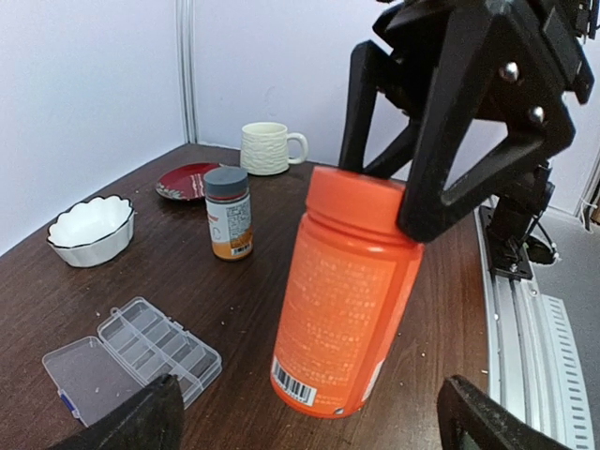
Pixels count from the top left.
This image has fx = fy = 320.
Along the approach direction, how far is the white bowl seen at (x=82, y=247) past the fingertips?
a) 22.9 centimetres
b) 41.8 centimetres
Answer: a) 22.9 centimetres
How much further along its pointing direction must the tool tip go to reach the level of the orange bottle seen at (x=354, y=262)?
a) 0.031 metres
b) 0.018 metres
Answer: a) 0.031 metres
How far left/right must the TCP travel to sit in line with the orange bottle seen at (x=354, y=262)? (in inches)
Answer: 0.6 inches to the right
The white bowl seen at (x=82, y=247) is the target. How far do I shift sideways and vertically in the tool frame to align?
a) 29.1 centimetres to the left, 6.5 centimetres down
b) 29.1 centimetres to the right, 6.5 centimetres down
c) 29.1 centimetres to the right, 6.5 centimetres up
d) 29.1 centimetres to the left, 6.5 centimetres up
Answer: a) 29.1 centimetres to the left, 6.5 centimetres down
